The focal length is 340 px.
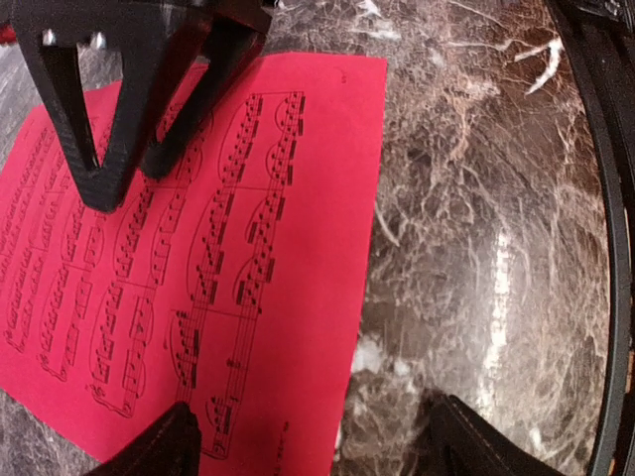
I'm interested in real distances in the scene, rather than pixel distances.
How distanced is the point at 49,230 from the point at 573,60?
305 millimetres

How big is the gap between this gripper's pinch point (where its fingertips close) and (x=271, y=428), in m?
0.02

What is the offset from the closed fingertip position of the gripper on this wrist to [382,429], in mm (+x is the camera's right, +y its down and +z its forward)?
(21, 8, 5)

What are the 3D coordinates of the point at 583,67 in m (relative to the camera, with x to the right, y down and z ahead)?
(0.141, -0.088, 0.119)

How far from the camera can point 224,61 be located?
123mm

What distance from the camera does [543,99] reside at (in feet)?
0.39

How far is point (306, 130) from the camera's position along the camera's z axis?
138 mm

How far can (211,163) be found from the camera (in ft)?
0.47

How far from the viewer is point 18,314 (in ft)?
0.49

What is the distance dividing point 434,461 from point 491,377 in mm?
34

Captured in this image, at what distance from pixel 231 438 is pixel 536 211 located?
0.14 meters

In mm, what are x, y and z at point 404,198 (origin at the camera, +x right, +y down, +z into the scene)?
(35, -15, 120)

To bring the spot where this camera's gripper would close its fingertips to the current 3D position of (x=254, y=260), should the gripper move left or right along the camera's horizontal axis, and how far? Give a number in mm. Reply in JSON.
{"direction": "left", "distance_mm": 23}

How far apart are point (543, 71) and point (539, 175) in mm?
62

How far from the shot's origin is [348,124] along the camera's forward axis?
135 millimetres

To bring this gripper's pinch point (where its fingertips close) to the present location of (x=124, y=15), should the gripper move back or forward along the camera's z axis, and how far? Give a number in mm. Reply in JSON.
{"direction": "back", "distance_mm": 31}

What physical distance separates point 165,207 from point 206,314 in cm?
5.4

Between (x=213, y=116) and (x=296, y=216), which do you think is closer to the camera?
(x=296, y=216)

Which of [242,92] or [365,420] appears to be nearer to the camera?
[365,420]

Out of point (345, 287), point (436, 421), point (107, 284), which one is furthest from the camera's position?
point (107, 284)

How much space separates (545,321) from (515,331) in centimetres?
1.2

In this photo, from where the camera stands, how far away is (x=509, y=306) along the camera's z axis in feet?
0.33

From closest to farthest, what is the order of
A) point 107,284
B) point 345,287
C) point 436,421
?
point 436,421
point 345,287
point 107,284

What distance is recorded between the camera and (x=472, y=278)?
10.6cm

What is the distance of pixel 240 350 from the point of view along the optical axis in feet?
0.38

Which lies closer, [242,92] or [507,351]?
[507,351]

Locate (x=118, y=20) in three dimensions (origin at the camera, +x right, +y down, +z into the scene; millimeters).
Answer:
(-47, -54, 62)
